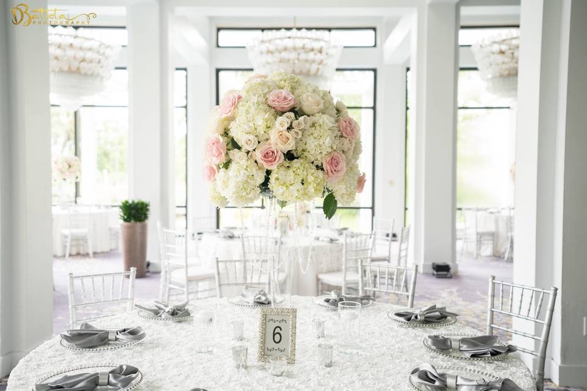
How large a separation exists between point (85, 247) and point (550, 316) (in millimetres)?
8758

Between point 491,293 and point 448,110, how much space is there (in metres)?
5.36

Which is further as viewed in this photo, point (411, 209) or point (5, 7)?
point (411, 209)

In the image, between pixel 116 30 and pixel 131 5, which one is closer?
pixel 131 5

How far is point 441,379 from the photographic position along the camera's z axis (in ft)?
5.96

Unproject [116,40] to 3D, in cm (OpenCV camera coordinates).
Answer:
(-383, -337, 1086)

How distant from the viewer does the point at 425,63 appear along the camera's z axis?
25.6 feet

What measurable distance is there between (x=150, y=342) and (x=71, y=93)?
6.21 meters

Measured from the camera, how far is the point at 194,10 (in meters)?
7.96

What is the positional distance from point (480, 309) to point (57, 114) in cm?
979

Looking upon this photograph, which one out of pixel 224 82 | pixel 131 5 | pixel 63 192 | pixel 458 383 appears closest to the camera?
pixel 458 383

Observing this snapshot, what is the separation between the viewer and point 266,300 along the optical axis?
2.88m

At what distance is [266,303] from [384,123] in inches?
348

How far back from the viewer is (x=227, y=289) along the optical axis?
216 inches

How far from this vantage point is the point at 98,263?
8.71 metres

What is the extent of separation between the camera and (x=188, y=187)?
1153 centimetres

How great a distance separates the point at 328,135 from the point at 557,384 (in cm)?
301

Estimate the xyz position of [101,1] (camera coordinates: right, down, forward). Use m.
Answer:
(-2.97, -3.01, 7.78)

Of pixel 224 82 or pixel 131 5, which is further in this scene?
pixel 224 82

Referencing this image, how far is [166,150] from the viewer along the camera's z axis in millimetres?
7980

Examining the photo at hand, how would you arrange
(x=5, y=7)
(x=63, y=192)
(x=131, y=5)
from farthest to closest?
1. (x=63, y=192)
2. (x=131, y=5)
3. (x=5, y=7)

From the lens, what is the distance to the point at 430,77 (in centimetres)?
774

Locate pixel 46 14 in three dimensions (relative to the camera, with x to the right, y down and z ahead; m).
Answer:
(-2.03, -1.49, 4.12)
